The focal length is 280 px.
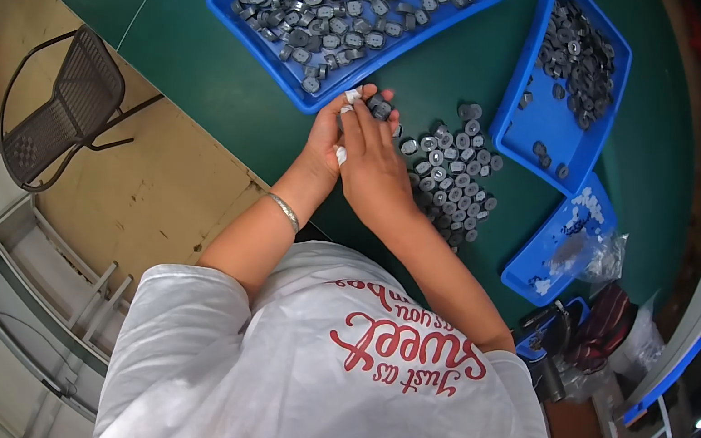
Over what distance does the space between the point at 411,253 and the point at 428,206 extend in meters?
0.207

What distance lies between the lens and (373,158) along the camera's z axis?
11.35 inches

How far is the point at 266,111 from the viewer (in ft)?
1.285

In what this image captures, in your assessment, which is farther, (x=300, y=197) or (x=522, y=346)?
(x=522, y=346)

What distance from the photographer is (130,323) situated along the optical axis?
0.195 metres

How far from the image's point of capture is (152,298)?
226 mm

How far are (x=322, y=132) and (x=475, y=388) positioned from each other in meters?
0.338

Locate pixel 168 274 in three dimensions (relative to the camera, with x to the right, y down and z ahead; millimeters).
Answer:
(-199, 62, 258)

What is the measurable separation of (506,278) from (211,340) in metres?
0.604

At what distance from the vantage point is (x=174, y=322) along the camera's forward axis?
0.638ft

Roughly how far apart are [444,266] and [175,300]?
0.285 metres

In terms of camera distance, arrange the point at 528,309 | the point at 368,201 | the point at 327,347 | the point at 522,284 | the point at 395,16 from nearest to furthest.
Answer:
the point at 327,347
the point at 368,201
the point at 395,16
the point at 522,284
the point at 528,309

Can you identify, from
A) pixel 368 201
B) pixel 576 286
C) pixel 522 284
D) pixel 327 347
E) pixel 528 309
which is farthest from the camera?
pixel 576 286

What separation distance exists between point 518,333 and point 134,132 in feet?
6.307

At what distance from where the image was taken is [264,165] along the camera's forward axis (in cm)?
44.4

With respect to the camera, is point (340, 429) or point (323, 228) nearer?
point (340, 429)

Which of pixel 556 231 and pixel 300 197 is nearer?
pixel 300 197

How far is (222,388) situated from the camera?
0.440ft

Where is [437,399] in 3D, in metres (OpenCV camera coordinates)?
(0.080, 0.158, 0.203)

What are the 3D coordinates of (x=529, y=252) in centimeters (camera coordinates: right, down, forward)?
(43.2, 7.9, 57.1)

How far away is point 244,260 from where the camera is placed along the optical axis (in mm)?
308

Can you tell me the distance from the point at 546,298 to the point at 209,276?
801 millimetres

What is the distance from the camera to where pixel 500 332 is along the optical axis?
30.2 cm
